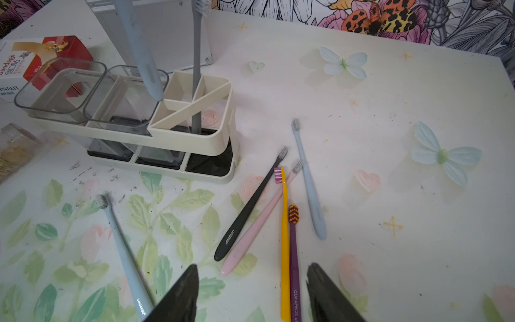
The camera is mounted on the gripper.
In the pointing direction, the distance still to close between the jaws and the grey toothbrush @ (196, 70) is 156 millimeters.
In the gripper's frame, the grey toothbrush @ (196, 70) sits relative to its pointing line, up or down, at 89 millimeters up.
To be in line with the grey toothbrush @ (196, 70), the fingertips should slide 63 millimeters left.
